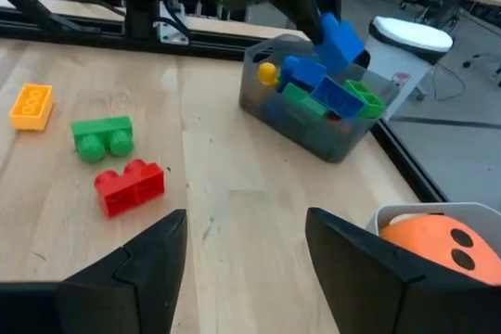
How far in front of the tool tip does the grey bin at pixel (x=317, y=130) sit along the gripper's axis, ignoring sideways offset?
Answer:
286 millimetres
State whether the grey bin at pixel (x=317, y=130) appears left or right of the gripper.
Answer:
right
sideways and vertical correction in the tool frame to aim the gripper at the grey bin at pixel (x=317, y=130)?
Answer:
right 120 millimetres / down 34 millimetres
